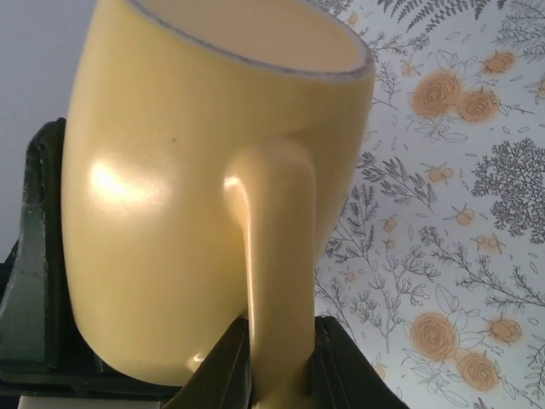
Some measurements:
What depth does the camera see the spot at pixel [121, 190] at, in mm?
84 mm.
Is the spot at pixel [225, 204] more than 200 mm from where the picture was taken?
No.
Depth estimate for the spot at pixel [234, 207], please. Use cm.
7.7 cm.
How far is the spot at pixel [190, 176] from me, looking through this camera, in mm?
77 mm.
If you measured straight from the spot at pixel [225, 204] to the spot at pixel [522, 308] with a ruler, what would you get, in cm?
28.6 cm.
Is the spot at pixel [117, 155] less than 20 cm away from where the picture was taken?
Yes.
